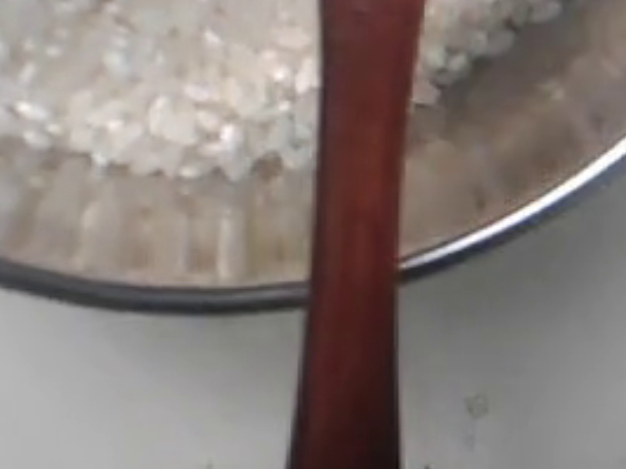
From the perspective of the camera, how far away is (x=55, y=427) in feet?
0.669

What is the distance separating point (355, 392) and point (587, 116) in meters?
0.055

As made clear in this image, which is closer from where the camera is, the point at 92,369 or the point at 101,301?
the point at 101,301

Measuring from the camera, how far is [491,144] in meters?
0.144

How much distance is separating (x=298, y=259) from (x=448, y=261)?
0.70 inches

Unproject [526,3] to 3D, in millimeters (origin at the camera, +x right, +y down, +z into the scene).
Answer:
(27, -29, 147)

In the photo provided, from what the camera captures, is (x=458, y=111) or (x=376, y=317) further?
(x=458, y=111)

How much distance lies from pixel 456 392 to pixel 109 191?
0.300 feet

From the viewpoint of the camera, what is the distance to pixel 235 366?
20.5 cm

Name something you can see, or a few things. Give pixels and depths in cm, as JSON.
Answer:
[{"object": "wide steel bowl", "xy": [596, 80], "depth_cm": 14.0}, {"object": "reddish-brown wooden spoon", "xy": [355, 191], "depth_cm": 10.0}]

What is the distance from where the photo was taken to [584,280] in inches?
8.23

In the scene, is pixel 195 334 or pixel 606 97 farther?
pixel 195 334

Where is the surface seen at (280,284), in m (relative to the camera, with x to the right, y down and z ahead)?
(-0.004, 0.006, 0.128)

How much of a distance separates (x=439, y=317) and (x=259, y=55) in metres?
0.081

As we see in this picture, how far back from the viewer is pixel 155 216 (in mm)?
147

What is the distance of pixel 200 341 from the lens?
7.95 inches

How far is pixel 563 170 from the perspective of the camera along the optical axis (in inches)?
5.18

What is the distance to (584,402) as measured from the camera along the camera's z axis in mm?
220
